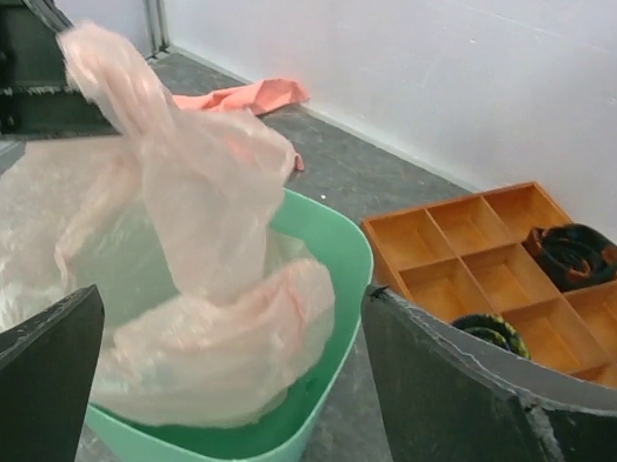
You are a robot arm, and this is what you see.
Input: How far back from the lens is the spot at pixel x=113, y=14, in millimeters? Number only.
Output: 922
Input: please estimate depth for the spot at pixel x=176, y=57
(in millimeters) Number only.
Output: 985
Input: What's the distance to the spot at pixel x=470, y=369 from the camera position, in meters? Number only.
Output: 0.089
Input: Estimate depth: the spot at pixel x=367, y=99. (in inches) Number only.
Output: 33.0
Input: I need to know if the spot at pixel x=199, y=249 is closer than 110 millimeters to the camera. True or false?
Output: False.
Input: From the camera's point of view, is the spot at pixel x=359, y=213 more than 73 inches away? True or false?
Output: False.
